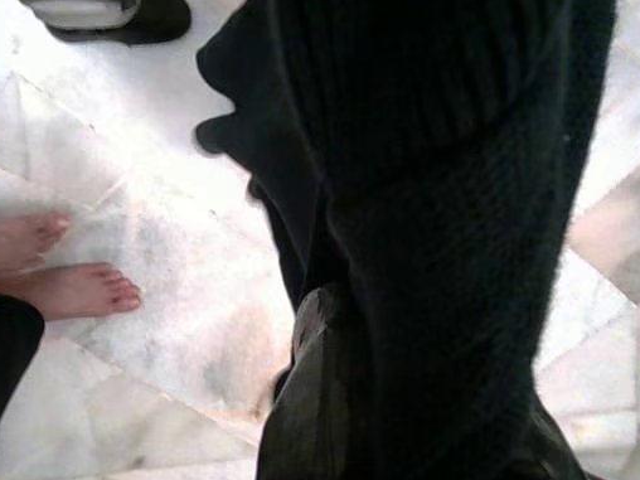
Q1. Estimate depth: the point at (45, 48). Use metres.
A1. About 0.658 metres.

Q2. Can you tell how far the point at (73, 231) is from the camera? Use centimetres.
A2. About 74.4 centimetres.

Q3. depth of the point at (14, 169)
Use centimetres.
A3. About 69.8 centimetres.

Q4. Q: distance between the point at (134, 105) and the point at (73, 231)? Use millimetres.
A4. About 209 millimetres.

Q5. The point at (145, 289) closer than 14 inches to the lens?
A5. No.

